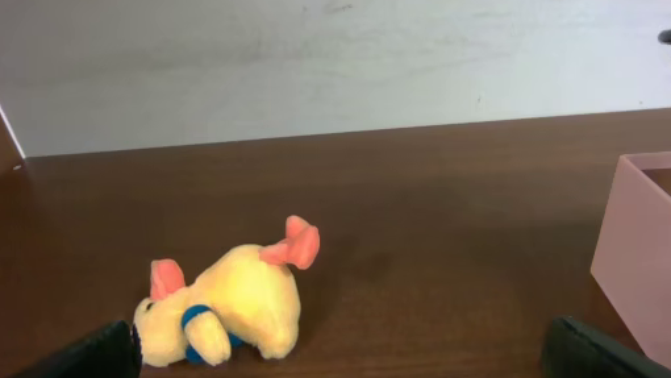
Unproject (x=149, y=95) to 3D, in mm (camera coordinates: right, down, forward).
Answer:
(-266, -133, 613)

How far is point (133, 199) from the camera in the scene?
521mm

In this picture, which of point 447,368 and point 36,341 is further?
point 36,341

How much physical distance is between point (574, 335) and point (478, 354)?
0.719 ft

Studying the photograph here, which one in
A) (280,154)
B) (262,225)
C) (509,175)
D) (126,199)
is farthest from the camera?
(280,154)

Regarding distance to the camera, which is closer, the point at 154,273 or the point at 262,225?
the point at 154,273

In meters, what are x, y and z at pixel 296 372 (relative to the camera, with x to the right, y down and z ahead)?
(-0.026, 0.122, 0.285)

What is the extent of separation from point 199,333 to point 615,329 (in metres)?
0.279

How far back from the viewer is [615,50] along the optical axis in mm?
546

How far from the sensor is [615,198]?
28.2 centimetres

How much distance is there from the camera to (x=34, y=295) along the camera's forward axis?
1.262ft

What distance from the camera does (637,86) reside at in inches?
22.26

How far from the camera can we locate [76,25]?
57.2 cm

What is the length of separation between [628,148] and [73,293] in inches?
23.96

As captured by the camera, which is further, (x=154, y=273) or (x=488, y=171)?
(x=488, y=171)

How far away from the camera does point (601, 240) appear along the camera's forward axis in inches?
12.16

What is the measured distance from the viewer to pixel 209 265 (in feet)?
1.295

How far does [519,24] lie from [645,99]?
214 mm

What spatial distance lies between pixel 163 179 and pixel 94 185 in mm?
96

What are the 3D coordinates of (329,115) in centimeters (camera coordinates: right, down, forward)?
(-0.8, -10.5, 61.2)

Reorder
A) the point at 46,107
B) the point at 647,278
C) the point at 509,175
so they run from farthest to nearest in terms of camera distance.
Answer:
1. the point at 46,107
2. the point at 509,175
3. the point at 647,278

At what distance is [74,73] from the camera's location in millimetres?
604

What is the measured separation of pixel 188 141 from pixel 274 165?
0.172 meters
